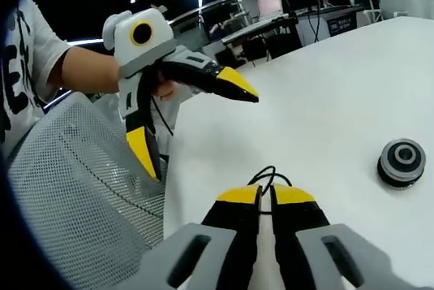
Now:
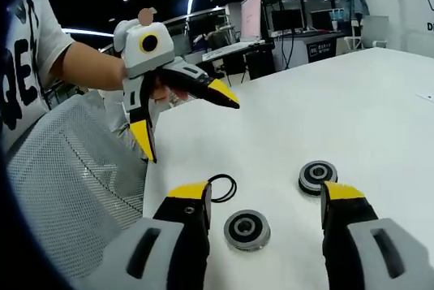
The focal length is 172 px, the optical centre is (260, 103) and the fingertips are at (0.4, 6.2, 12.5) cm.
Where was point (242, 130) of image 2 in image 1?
[270, 117]
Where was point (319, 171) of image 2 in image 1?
[405, 154]
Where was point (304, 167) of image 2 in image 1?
[386, 148]
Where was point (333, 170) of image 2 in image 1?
[420, 151]
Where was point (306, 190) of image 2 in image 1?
[388, 180]
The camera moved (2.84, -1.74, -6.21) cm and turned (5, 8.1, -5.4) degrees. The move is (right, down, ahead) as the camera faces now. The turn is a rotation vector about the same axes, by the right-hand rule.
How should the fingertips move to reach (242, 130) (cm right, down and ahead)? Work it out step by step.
In image 1: (270, 117)
Lens distortion: small
Corrected for the turn = (270, 117) rotated by (-5, -8.1, 5.4) degrees = (244, 132)
Shift in x = 244 - 242 = 2 px, too small to triangulate
Estimated depth ~ 31.0 cm
Right of the camera ~ -3.4 cm
Down from the camera ~ 4.9 cm
From the fingertips = (right, down, depth) - fingertips = (-3.4, 4.9, 31.0) - (0.4, 6.2, 12.5) = (-3.8, -1.3, 18.5) cm
Is that point where the fingertips would close? no
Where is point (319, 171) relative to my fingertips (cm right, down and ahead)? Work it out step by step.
In image 1: (405, 154)
Lens distortion: too large to triangulate
Estimated depth ~ 16.7 cm
Right of the camera ~ 6.3 cm
Down from the camera ~ 7.3 cm
From the fingertips = (right, down, depth) - fingertips = (6.3, 7.3, 16.7) - (0.4, 6.2, 12.5) = (5.9, 1.1, 4.2) cm
Is that point where the fingertips would close? no
